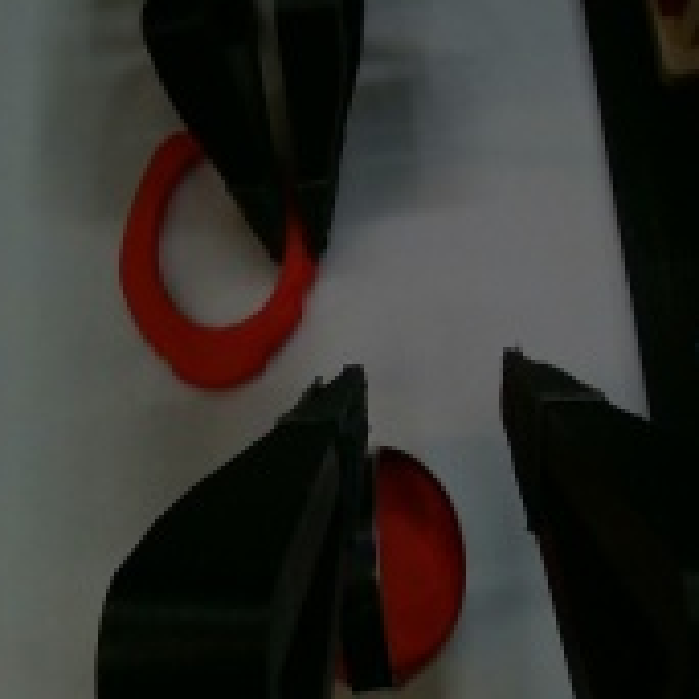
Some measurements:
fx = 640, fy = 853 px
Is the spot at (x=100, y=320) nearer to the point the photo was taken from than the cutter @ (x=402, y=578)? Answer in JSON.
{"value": false}
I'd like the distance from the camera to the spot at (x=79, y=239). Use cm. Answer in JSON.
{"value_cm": 25.4}
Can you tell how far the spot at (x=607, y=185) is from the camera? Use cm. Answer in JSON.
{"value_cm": 22.5}
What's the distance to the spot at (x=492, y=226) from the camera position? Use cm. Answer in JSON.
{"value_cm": 22.9}
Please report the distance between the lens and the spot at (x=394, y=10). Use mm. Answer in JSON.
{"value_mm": 250}
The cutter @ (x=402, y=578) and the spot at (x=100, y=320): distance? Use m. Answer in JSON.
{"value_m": 0.139}
